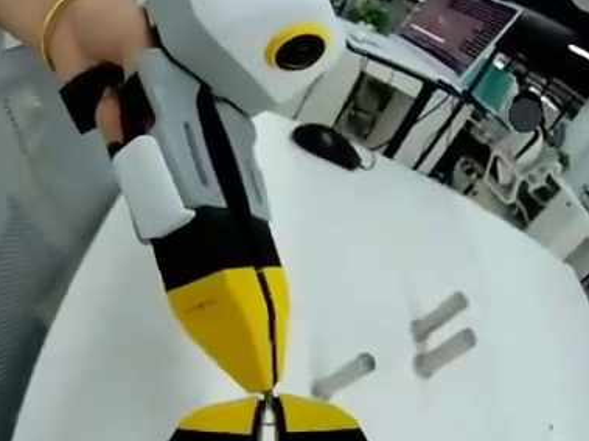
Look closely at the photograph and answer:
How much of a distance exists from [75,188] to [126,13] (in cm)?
18.7

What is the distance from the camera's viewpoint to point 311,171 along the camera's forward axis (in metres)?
0.441

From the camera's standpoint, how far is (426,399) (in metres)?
0.254

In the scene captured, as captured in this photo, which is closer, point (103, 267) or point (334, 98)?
point (103, 267)

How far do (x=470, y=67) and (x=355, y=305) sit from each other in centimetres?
53.1

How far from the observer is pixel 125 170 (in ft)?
0.311

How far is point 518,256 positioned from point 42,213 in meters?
0.778

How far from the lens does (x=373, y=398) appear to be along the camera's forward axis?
0.237 meters

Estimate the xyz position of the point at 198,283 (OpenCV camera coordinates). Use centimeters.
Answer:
(-3.0, 1.9, 9.8)

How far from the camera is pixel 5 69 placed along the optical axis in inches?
5.52

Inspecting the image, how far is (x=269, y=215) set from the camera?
0.153 m

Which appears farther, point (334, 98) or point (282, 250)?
point (334, 98)

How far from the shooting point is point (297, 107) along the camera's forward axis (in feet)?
6.821

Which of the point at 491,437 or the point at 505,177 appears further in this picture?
the point at 505,177

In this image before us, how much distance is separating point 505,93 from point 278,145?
5.506ft

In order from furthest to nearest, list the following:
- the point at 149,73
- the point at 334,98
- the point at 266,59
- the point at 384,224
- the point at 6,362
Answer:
1. the point at 334,98
2. the point at 384,224
3. the point at 6,362
4. the point at 266,59
5. the point at 149,73

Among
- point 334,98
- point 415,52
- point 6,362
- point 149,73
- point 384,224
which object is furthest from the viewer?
point 334,98

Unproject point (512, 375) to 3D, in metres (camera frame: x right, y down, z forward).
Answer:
(0.290, 0.188, 0.325)

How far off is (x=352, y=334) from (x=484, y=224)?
476mm

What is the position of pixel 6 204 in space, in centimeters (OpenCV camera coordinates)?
(-20.6, -1.8, 17.2)

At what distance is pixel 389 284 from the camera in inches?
13.48

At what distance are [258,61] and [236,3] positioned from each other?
0.094 ft

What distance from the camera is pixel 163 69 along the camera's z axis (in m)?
0.104
